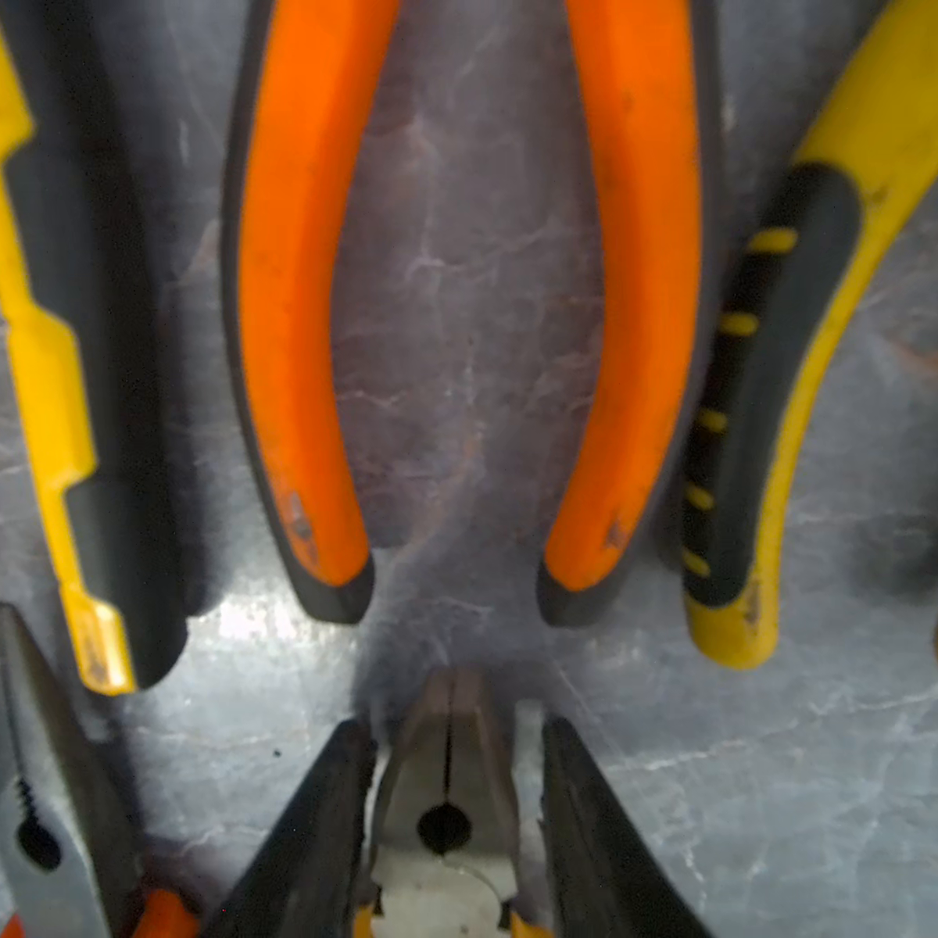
> Where is the orange-handled pliers at x=316, y=44 left-right relative to the gripper fingers, and how far? (in cm)
left by 1.3 centimeters
> In the camera on the hand, the orange-handled pliers at x=316, y=44 is how much up or down from the gripper center line?
a: up by 9.8 centimeters
b: down by 9.8 centimeters
a
> How far from the camera would you say the orange-handled pliers at x=316, y=44 is?
a: 10.2 centimeters
b: 7.2 centimeters
c: 5.1 centimeters
c
